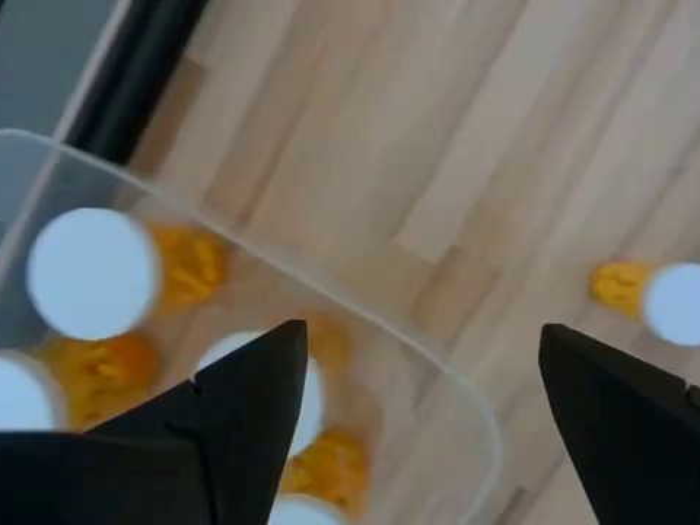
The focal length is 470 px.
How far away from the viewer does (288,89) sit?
21.7cm

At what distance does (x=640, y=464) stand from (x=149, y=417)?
0.237 ft

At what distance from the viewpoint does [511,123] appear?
0.200 m

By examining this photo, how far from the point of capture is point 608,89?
193mm

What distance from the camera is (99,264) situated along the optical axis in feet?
0.506

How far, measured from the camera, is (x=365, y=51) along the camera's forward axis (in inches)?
8.28

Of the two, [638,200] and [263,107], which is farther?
[263,107]

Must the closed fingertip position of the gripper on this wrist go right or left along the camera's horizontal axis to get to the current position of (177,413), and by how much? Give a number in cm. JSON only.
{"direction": "left", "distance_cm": 4.3}

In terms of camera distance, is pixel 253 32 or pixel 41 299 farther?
pixel 253 32

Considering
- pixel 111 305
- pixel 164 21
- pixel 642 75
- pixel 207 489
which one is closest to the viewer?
pixel 207 489

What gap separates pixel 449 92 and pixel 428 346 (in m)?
0.113

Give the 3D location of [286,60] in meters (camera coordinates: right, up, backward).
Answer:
(-0.028, 0.091, -0.216)

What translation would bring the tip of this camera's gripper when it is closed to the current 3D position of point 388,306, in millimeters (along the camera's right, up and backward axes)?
(-1, 0, -107)

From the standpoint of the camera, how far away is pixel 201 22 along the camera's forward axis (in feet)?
0.729

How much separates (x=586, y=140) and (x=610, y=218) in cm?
3.5

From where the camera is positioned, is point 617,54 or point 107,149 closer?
point 617,54

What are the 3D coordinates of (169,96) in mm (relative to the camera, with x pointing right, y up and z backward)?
(-84, 78, -229)

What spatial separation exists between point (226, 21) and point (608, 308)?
0.214m

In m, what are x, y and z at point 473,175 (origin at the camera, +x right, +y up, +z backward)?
(0.055, 0.038, -0.205)

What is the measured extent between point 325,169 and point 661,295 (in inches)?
5.60

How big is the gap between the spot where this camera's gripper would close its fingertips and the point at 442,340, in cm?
10.7

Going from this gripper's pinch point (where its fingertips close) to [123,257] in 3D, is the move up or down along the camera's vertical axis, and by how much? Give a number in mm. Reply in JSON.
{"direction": "up", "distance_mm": 22}

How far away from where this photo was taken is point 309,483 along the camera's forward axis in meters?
0.207

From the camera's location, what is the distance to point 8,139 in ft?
0.527

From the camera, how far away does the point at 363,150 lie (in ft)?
0.697

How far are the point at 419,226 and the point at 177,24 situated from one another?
5.56 inches

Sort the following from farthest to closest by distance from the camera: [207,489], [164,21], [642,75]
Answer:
[164,21] > [642,75] > [207,489]
